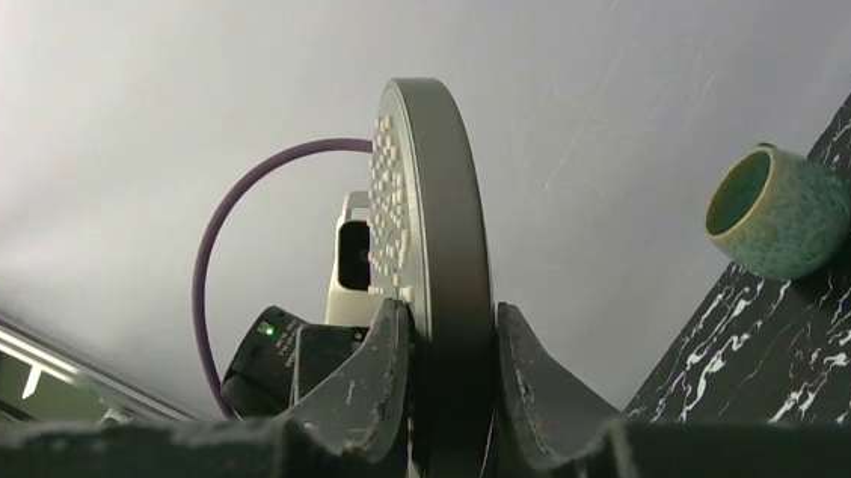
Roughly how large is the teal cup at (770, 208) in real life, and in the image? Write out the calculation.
Actual size: about 11.7 cm
Endpoints: (724, 178), (835, 252)
Size in pixels = sqrt((835 - 724)^2 + (252 - 178)^2) = 133 px
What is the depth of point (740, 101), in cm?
63.5
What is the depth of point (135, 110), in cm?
71.6
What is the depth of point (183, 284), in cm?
78.3
